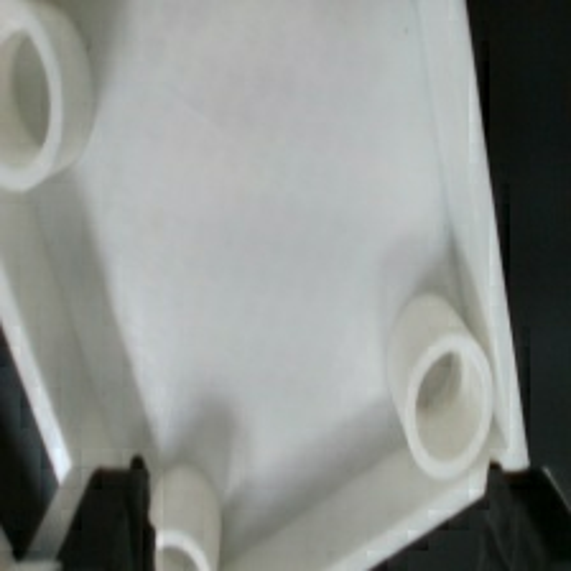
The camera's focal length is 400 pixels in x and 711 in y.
is the surface at (197, 80) closer than 70mm to the camera
True or false?
False.

is the surface at (156, 281) closer than 300mm to the camera
True or false?
True.

is the surface at (159, 138) closer than 60mm to the camera
True or false?
False.

is the surface at (472, 210) closer than 59mm to the camera
True or false?
False.

is the surface at (483, 39) closer than 400mm to the camera
True or false?
True.

is the surface at (161, 304) closer than 300mm to the camera
True or false?
True.

Depth of the surface at (87, 138) from the viewer in millimetres?
It's about 151mm away.

